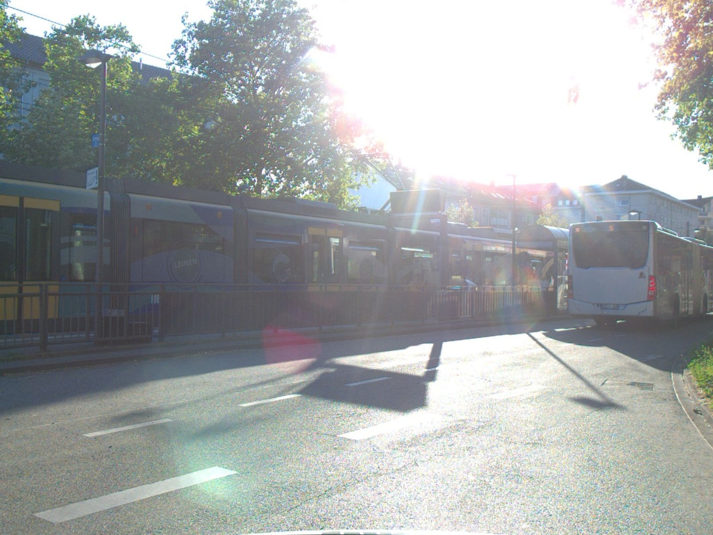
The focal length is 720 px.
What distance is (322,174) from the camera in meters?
39.0

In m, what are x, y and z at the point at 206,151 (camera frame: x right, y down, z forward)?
(-8.16, -6.01, 38.92)

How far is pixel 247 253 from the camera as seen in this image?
1766 cm

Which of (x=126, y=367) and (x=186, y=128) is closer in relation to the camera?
(x=126, y=367)

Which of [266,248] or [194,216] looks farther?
[266,248]

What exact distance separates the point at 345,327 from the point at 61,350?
23.6 ft

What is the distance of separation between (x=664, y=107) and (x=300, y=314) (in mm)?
15110

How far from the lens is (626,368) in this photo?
12.2 meters

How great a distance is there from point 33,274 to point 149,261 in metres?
2.42

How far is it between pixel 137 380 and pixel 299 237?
9.96m

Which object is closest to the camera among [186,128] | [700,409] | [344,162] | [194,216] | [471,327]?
[700,409]

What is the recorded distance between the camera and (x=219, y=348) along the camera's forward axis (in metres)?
12.4

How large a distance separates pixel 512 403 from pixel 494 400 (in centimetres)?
26

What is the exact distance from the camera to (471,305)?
21145 millimetres

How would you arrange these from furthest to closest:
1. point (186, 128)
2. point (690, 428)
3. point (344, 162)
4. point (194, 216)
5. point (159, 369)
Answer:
point (344, 162)
point (186, 128)
point (194, 216)
point (159, 369)
point (690, 428)

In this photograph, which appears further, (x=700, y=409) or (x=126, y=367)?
(x=126, y=367)

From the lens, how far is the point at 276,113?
37.4 meters

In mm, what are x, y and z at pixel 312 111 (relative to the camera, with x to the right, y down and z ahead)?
(-2700, -9014, 43428)

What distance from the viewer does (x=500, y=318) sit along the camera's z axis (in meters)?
22.5

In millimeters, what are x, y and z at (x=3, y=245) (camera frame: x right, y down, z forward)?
(-6204, -361, 12518)

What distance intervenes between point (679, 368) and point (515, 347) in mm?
3561

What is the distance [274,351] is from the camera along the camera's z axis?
517 inches

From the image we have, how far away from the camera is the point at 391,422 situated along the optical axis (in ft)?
23.9
